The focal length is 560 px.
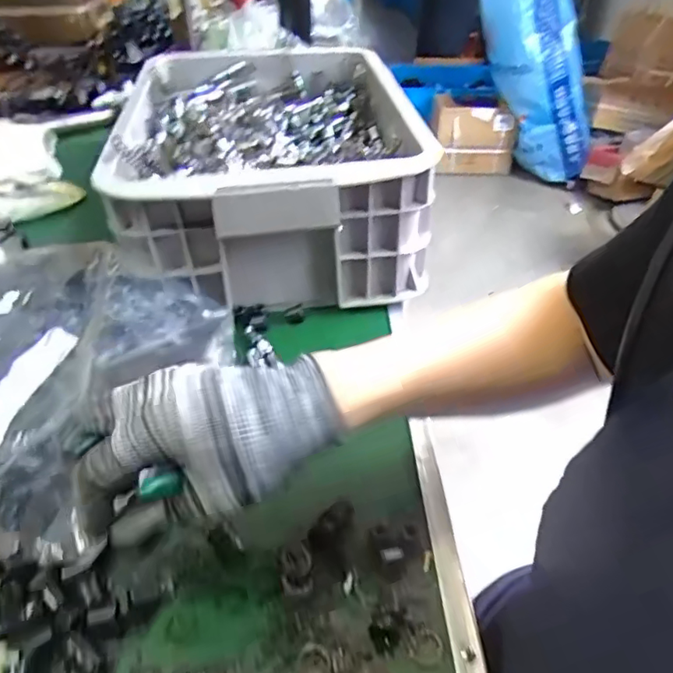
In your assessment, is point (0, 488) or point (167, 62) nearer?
point (0, 488)

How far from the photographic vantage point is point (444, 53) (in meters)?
2.124

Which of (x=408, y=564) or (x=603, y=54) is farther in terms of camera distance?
(x=603, y=54)

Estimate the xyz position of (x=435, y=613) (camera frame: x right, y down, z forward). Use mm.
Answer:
(59, 164, 333)

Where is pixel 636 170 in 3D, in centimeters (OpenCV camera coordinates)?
(77.8, -43.1, 145.8)

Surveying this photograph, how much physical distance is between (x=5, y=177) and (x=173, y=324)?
32.6 cm

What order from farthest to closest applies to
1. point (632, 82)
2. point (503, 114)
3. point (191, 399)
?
point (503, 114), point (632, 82), point (191, 399)

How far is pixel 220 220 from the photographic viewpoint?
43.7cm

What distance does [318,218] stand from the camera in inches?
17.96

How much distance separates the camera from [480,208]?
1974mm

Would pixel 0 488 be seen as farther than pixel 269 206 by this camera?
No

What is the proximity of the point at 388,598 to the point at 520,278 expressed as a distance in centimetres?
173.6

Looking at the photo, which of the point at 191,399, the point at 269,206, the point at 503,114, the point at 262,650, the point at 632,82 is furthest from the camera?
the point at 503,114

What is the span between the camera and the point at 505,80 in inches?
71.59

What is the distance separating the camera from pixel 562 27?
4.992 ft

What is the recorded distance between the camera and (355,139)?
638 mm

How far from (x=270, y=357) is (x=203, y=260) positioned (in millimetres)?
103

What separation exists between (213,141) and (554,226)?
1642 millimetres

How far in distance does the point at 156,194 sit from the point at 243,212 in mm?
65

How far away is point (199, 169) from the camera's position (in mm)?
532

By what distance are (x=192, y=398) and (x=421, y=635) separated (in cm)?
19.4

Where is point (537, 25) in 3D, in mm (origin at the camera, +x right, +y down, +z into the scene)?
(516, -801, 1448)

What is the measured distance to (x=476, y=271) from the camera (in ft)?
6.310
